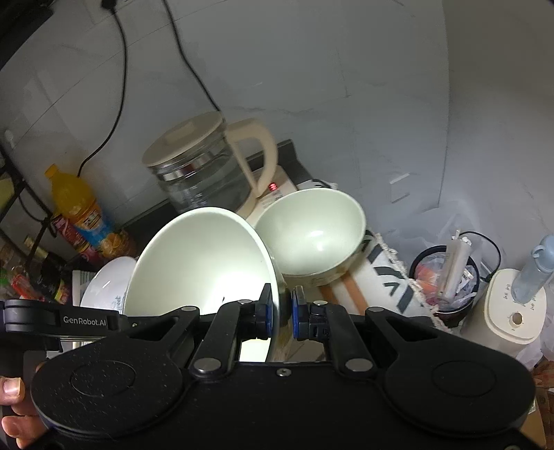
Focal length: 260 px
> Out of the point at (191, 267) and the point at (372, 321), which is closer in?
Going with the point at (372, 321).
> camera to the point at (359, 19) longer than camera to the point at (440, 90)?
No
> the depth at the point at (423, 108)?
Roughly 60.3 cm from the viewpoint.
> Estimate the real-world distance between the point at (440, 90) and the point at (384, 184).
It's about 35.2 cm.
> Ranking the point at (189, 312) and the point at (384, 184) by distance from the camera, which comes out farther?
The point at (384, 184), it's more distant.
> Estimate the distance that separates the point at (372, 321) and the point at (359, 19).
Estimated: 58.8 cm.
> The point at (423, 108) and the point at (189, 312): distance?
They're about 77.4 cm apart.
